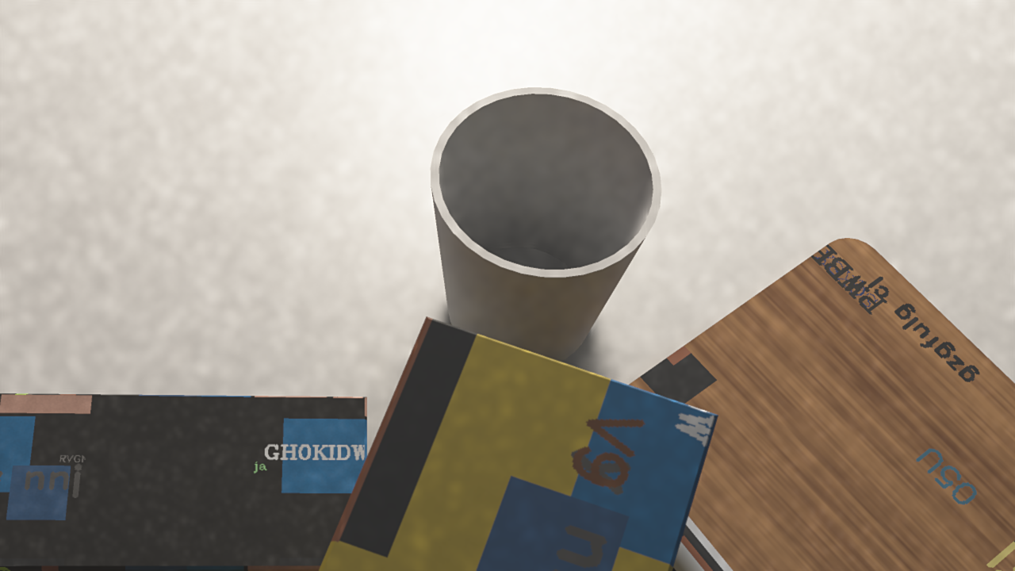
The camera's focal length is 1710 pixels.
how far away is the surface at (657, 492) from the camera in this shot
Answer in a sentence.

The surface at (657, 492) sits 31.4 cm from the camera.

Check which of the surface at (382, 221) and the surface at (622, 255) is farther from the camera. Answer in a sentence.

Looking at the surface at (382, 221) and the surface at (622, 255), the one further back is the surface at (382, 221).

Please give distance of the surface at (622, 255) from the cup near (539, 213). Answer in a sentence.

Going straight from the surface at (622, 255) to the cup near (539, 213) covers 8.7 cm.

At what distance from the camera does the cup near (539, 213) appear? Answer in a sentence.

The camera depth at the cup near (539, 213) is 65.9 cm.

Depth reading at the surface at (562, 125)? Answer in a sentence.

In camera coordinates, the surface at (562, 125) has a depth of 62.3 cm.

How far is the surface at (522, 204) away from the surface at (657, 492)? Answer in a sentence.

As the crow flies, the surface at (522, 204) to the surface at (657, 492) is 34.9 cm.

